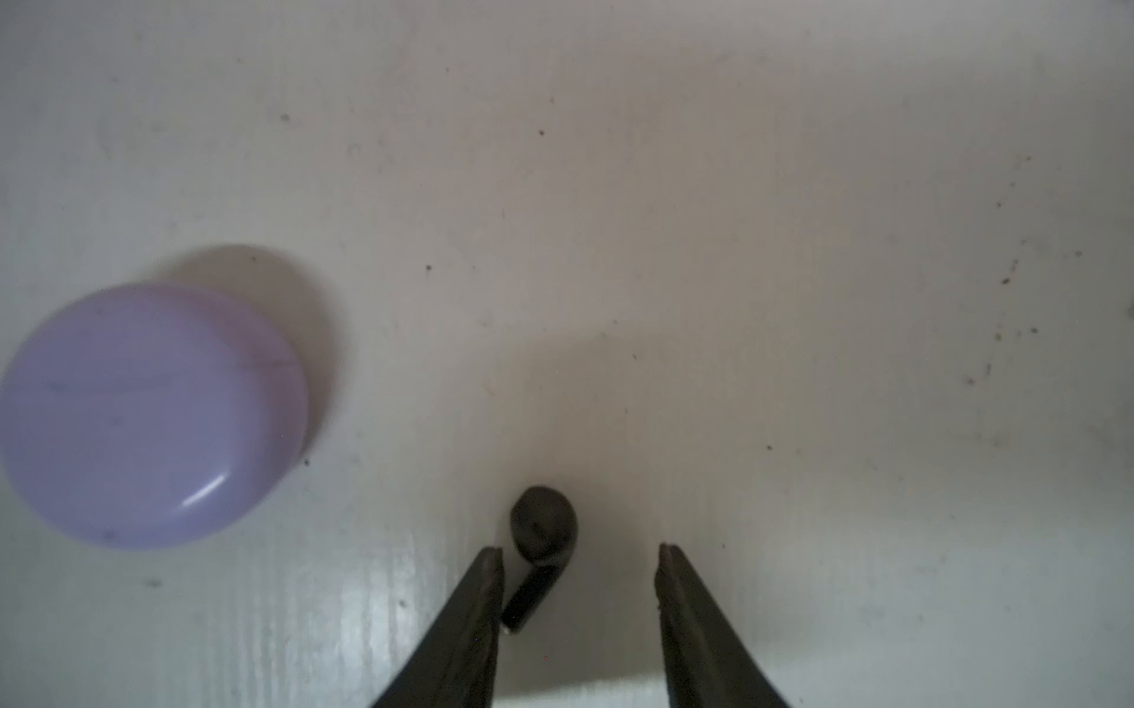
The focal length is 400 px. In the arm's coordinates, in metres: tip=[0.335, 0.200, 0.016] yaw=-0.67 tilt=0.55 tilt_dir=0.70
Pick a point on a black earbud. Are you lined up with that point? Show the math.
Black earbud: at (543, 528)
Spot straight below the gripper: (574, 558)
Gap right in the picture ≈ -0.007 m
Gap up in the picture ≈ 0.009 m
Picture right, in the arm's axes = (cos(yaw), sin(yaw)) = (cos(-0.67), sin(-0.67)) = (0.784, -0.621)
Picture up, in the arm's axes = (-sin(yaw), cos(yaw)) = (0.621, 0.784)
Move = gap right · picture right + gap up · picture up = -0.007 · (0.784, -0.621) + 0.009 · (0.621, 0.784) = (0.000, 0.011) m
New position = tip + move = (0.335, 0.200) + (0.000, 0.011) = (0.335, 0.211) m
Distance to move = √(0.000² + 0.011²) = 0.011 m
Lined up (within 0.02 m)? 0.011 < 0.02, so yes
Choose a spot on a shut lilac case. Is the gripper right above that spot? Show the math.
Shut lilac case: at (147, 416)
Spot straight below the gripper: (574, 558)
Gap right in the picture ≈ -0.080 m
Gap up in the picture ≈ 0.037 m
Picture right, in the arm's axes = (cos(yaw), sin(yaw)) = (cos(-0.67), sin(-0.67)) = (0.784, -0.621)
Picture up, in the arm's axes = (-sin(yaw), cos(yaw)) = (0.621, 0.784)
Move = gap right · picture right + gap up · picture up = -0.080 · (0.784, -0.621) + 0.037 · (0.621, 0.784) = (-0.040, 0.079) m
New position = tip + move = (0.335, 0.200) + (-0.040, 0.079) = (0.295, 0.279) m
Distance to move = √((-0.040)² + 0.079²) = 0.089 m
Lined up (within 0.02 m)? 0.089 ≥ 0.02, so no
